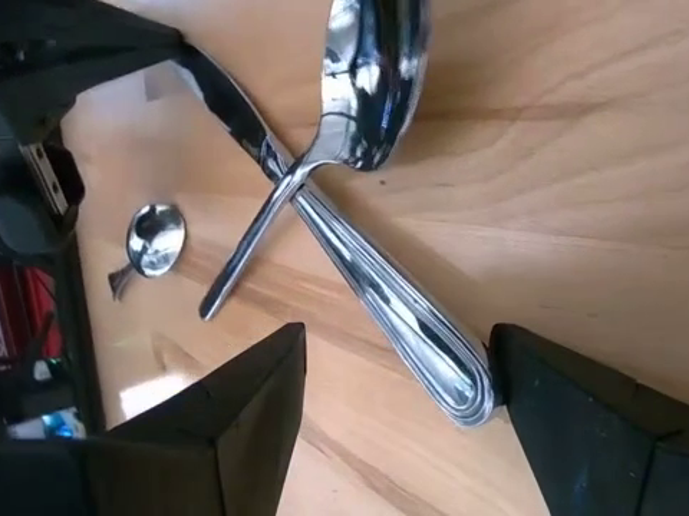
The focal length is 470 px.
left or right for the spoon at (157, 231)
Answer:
left
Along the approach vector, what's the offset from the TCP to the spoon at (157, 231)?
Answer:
118 millimeters
